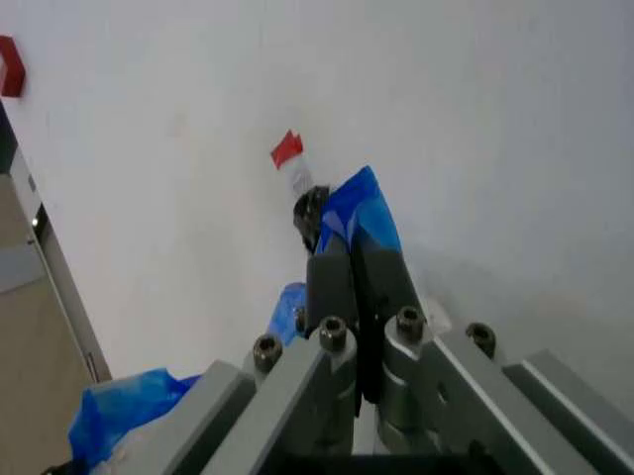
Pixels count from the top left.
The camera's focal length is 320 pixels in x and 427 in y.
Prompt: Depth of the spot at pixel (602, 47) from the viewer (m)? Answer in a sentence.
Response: The z-distance from the camera to the spot at pixel (602, 47) is 0.328 m.

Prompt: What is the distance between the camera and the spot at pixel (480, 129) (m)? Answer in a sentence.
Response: From the lens, the spot at pixel (480, 129) is about 0.391 m away.

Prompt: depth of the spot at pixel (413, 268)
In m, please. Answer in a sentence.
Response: The estimated depth of the spot at pixel (413, 268) from the camera is 0.456 m.

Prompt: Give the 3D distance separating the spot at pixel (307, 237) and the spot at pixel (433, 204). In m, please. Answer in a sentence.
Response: The segment joining the spot at pixel (307, 237) and the spot at pixel (433, 204) has a length of 0.178 m.

